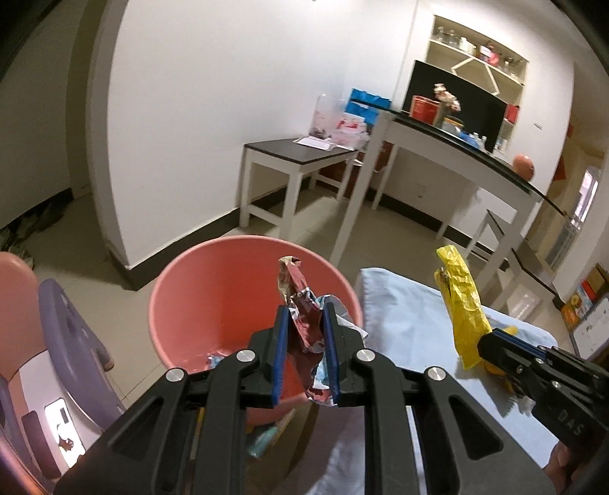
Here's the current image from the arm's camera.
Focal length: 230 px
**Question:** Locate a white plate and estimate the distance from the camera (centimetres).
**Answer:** I can't find the white plate in this picture.

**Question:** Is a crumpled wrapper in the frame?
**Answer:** Yes.

